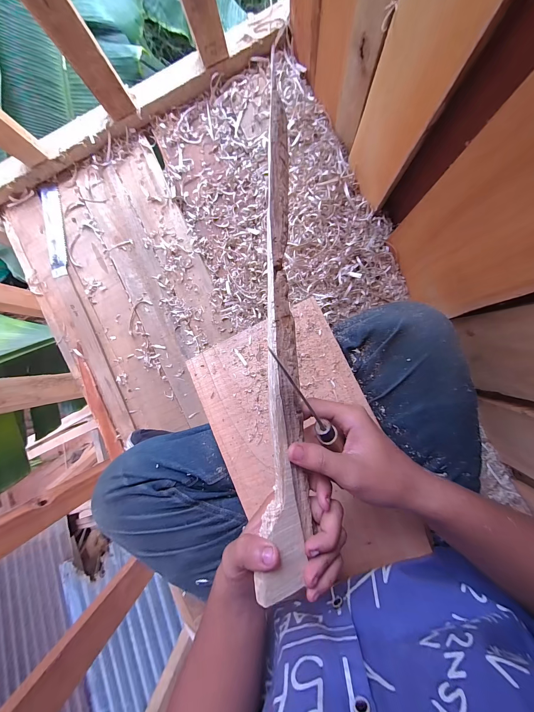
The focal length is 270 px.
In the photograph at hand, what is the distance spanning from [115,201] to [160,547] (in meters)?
0.637

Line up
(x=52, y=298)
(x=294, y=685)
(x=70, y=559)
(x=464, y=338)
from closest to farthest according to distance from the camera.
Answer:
1. (x=294, y=685)
2. (x=464, y=338)
3. (x=52, y=298)
4. (x=70, y=559)

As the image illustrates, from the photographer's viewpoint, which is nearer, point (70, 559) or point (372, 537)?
point (372, 537)

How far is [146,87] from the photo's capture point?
515mm

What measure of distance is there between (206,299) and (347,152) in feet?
1.264

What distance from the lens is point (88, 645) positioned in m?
0.402

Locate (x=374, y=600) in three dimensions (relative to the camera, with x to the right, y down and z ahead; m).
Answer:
(0.109, 0.247, 0.273)

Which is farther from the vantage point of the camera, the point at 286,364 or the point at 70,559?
the point at 70,559

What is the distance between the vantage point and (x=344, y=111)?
0.455m

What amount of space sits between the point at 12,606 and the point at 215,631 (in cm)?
240.1

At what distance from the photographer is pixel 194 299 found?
1.842 feet

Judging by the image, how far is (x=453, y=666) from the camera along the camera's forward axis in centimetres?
19.4

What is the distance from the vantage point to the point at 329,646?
23.1cm

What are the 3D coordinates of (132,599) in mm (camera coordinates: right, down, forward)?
(-248, 447, 497)

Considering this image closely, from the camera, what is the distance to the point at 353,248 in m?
0.501

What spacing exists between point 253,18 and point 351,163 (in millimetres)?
316

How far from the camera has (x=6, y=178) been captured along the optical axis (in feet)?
1.787

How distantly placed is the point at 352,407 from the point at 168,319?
1.484ft

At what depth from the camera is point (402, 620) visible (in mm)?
256

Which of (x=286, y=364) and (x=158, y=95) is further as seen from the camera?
(x=158, y=95)

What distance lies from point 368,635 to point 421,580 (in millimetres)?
76

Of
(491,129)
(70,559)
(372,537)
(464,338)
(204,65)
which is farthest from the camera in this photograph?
(70,559)

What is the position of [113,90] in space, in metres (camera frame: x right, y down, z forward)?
(-0.267, -0.462, 0.470)
